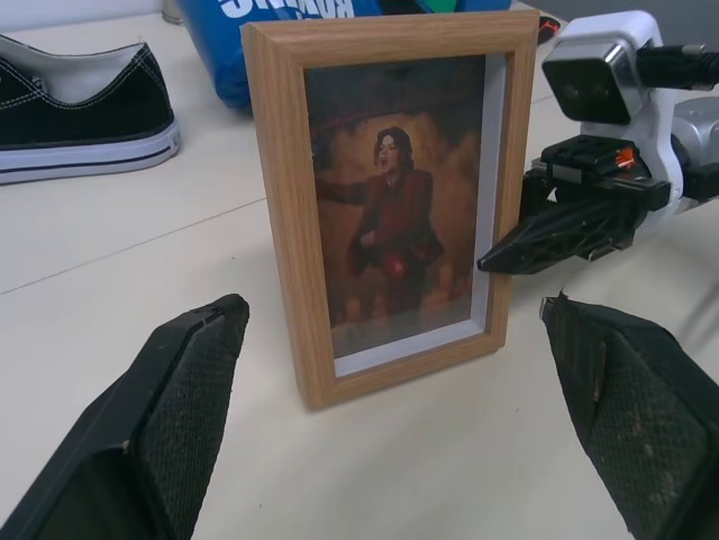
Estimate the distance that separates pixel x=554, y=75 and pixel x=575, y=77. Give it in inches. I'd say 0.5 inches.
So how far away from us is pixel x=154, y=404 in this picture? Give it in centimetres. The camera is 6.1 centimetres from pixel x=154, y=404.
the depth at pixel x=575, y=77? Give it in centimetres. The camera is 20.7 centimetres from pixel x=575, y=77.
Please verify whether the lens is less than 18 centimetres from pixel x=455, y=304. No
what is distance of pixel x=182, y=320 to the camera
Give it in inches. Around 3.2 inches.
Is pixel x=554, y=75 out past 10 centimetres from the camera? Yes
